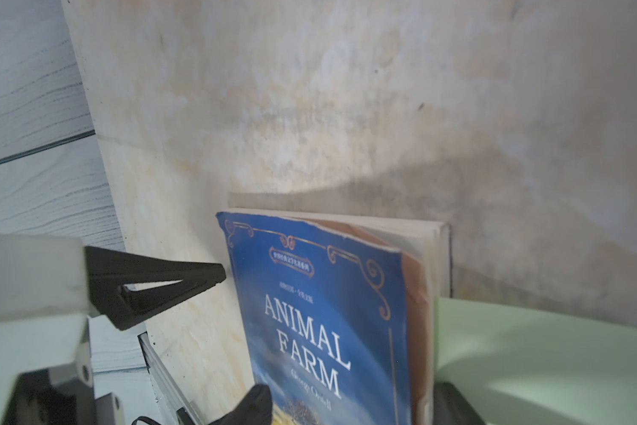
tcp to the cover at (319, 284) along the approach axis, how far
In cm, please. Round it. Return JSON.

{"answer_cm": 4}

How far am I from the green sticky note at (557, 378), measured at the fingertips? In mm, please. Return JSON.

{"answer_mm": 59}

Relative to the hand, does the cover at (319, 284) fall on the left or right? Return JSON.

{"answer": "left"}

